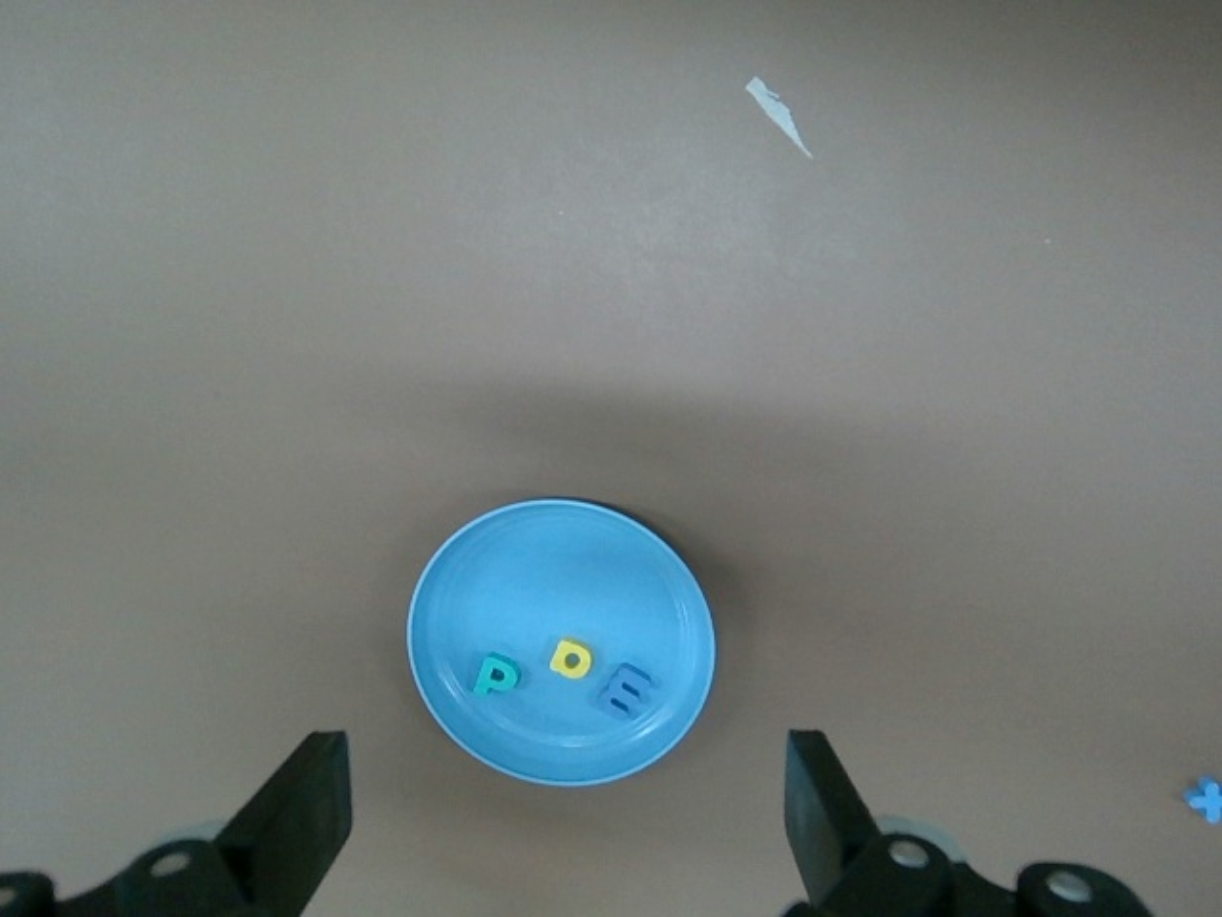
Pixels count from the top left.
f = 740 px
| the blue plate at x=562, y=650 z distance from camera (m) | 0.484 |
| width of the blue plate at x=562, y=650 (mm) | 196 |
